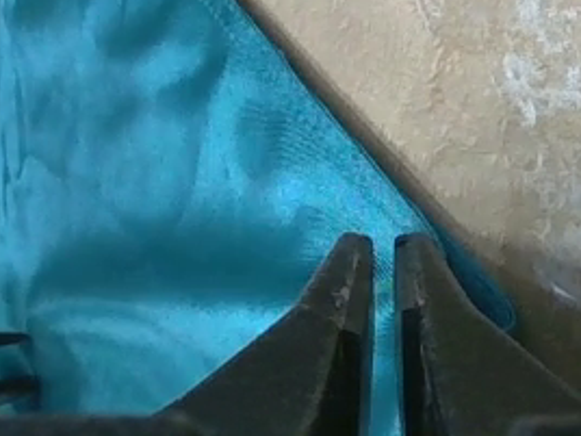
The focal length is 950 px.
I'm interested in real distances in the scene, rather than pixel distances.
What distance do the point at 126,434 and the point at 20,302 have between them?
1.166ft

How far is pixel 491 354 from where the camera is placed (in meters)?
0.09

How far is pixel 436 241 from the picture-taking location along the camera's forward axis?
146mm

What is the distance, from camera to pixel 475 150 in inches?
5.40

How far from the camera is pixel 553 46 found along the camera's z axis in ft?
0.39

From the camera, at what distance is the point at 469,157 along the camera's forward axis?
0.455 feet

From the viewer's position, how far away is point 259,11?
0.609 feet

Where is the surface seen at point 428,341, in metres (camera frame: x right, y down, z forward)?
(0.014, 0.013, 0.097)

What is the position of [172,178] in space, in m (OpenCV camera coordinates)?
(-0.028, -0.010, 0.232)

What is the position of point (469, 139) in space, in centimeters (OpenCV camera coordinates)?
(2.7, -1.2, 13.8)

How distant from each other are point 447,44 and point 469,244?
3.0 cm

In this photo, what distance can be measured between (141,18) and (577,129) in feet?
0.46

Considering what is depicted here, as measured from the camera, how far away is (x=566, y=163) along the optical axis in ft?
0.40

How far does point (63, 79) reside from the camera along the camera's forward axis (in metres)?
0.29

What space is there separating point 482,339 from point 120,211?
0.600 ft

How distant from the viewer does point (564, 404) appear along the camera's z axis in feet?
0.26
